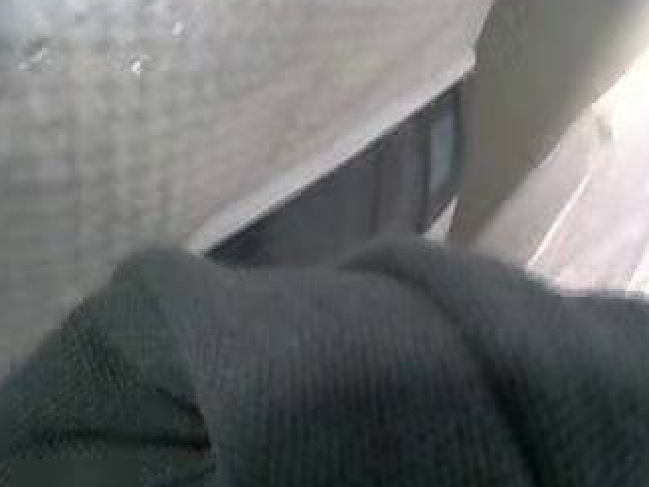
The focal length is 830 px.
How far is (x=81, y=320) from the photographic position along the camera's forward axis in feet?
0.332

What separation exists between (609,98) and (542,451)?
16.91 inches

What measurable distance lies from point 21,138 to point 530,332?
0.121 metres

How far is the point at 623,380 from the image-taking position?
62 mm

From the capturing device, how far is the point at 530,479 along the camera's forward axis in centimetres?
6.0

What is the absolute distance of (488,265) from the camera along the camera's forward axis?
7.3 cm

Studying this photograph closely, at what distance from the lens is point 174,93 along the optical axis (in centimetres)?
18.2

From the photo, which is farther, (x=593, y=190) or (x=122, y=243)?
(x=593, y=190)

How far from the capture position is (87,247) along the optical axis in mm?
200

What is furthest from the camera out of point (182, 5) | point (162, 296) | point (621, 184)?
point (621, 184)

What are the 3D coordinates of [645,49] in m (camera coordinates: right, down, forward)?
(0.175, -0.106, 0.443)

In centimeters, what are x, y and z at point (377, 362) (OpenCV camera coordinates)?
(0.4, 0.9, 6.5)

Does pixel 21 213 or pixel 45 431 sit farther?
pixel 21 213

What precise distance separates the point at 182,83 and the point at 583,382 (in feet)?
0.448

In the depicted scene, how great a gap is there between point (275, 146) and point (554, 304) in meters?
0.189

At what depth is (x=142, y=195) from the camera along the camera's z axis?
0.202m

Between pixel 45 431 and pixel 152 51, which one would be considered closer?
pixel 45 431

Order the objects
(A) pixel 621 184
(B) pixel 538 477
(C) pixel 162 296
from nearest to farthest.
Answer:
(B) pixel 538 477
(C) pixel 162 296
(A) pixel 621 184

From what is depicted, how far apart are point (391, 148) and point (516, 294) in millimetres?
316

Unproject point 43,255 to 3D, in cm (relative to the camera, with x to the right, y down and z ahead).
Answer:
(-6.2, 0.3, 19.1)

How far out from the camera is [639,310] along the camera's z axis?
0.078m

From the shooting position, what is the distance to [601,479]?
0.059m
